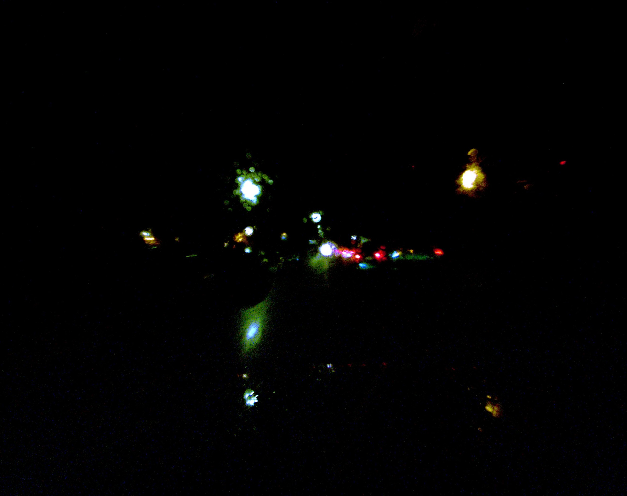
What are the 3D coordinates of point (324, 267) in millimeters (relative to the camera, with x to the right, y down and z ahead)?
(864, 1406, 18607)

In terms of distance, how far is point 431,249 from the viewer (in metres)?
21.9

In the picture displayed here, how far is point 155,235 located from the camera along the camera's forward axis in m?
58.7

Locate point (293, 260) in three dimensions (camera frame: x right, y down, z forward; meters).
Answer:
(-2.39, 1.16, 24.34)

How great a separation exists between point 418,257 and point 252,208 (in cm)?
4488

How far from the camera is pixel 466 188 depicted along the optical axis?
28588mm

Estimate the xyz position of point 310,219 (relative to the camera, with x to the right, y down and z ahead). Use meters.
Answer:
(-1.03, -7.65, 54.76)

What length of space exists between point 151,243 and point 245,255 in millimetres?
64243

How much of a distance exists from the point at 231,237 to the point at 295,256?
38.7 meters

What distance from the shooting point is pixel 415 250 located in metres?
23.4

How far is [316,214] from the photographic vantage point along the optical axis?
185ft

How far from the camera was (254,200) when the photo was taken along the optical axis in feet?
194

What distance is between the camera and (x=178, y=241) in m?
58.9

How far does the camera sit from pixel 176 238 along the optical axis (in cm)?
5901

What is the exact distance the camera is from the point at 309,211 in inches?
2228

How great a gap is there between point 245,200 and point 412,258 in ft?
157
